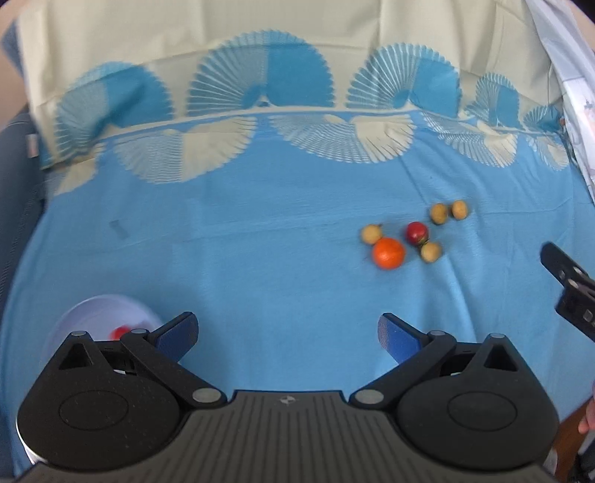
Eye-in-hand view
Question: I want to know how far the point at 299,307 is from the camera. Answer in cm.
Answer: 28.9 centimetres

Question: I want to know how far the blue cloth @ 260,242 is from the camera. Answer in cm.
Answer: 33.1 centimetres

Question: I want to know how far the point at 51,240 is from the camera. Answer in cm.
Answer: 32.5 centimetres

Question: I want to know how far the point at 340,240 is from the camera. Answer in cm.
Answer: 33.2 centimetres

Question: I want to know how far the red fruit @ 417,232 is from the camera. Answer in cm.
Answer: 31.9 centimetres

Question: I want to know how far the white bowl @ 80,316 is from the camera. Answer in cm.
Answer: 25.5 centimetres

